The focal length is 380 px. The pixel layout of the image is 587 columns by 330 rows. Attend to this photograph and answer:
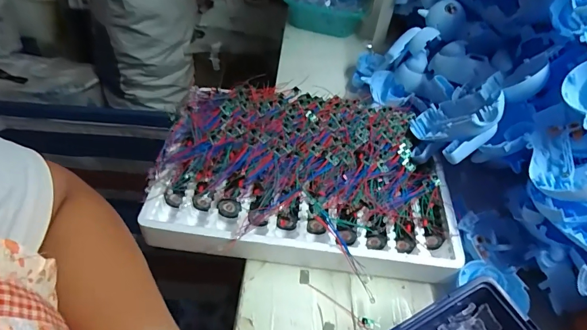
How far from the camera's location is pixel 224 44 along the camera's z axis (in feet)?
3.739

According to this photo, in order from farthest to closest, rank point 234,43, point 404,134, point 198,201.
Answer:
point 234,43, point 404,134, point 198,201

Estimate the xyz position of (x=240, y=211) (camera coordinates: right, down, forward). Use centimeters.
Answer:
(-5.9, 5.2, 41.6)

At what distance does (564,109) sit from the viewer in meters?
0.385

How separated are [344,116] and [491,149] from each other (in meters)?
0.181

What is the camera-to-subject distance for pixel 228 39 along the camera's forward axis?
112.8 centimetres

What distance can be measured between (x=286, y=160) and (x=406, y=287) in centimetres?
19.6

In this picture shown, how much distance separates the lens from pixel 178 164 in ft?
1.429

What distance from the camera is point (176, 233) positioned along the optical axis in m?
0.388

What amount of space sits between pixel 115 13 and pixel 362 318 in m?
0.913

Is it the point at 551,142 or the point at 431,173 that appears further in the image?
the point at 431,173

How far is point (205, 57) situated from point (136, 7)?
0.262 metres

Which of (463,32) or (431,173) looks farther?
(463,32)

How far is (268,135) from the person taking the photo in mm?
472

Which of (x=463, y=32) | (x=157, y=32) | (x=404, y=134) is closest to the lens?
(x=404, y=134)

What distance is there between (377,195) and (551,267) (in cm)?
18.3

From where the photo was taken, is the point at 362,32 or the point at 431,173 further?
the point at 362,32

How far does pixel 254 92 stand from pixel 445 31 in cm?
30.4

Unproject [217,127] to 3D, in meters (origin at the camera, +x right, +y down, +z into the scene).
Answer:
(-0.095, -0.047, 0.473)

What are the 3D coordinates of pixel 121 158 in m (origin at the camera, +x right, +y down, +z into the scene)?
(-0.502, -0.018, 1.099)

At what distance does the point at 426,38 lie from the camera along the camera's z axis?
1.827 ft

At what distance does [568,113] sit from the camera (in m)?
0.383

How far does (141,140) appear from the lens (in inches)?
41.39
